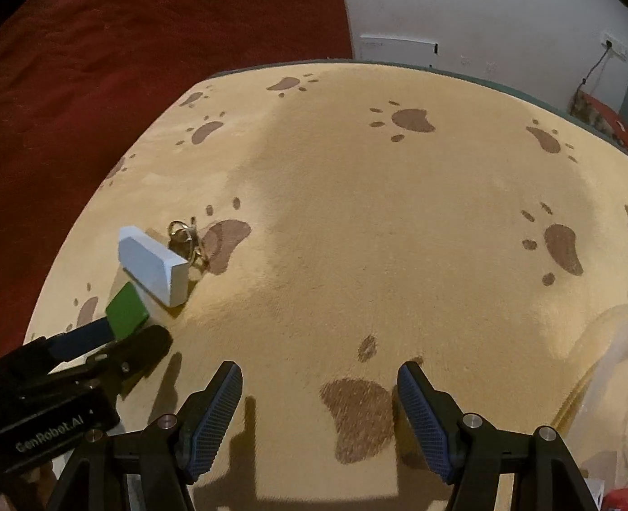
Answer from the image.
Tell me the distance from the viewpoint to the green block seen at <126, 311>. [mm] 140 mm
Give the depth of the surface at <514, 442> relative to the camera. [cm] 5.5 cm
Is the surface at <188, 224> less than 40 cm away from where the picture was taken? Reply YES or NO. YES
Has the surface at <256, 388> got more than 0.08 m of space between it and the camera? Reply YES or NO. YES
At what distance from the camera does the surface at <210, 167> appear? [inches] 9.4 in
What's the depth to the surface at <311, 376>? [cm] 13.3 cm
